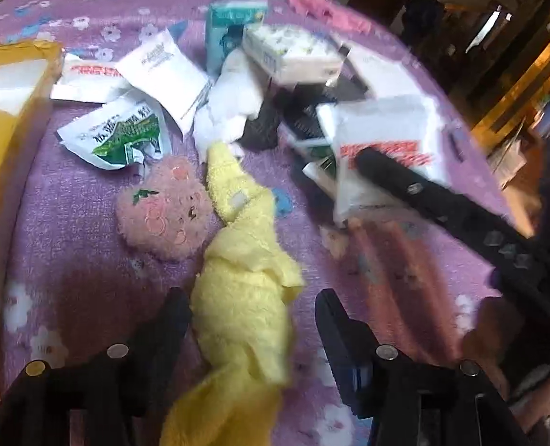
limp yellow towel position in the image - (x=242, y=270)
